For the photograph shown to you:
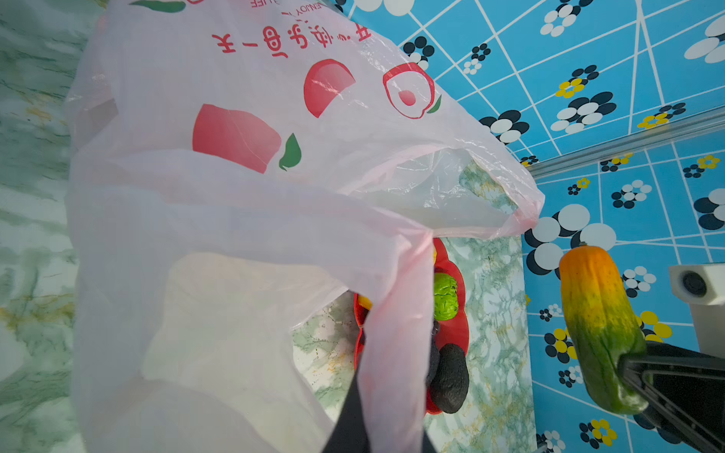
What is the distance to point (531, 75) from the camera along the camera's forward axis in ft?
1.759

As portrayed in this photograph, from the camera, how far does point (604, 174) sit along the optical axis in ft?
2.305

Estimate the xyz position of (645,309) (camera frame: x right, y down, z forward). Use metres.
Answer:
(0.682, 0.188, 0.596)

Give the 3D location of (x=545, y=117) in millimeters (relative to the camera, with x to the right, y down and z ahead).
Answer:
(480, -267, 640)

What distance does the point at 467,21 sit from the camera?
0.452 metres

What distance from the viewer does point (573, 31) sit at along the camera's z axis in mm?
443

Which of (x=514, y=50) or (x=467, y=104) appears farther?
(x=467, y=104)

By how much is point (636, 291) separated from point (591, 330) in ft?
2.084

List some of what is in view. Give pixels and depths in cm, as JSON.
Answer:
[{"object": "bag handle", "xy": [394, 356], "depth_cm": 8.5}]

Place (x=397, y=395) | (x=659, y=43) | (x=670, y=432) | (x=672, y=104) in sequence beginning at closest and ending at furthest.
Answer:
1. (x=397, y=395)
2. (x=670, y=432)
3. (x=659, y=43)
4. (x=672, y=104)

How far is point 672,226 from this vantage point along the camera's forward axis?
579mm

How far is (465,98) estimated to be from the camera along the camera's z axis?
24.30 inches

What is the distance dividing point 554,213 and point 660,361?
0.718 metres

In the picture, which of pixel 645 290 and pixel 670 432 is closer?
pixel 670 432

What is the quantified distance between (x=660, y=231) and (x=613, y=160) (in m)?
0.211

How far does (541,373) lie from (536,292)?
211 mm

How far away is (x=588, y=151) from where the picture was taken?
0.716 metres

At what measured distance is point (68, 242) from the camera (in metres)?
0.211
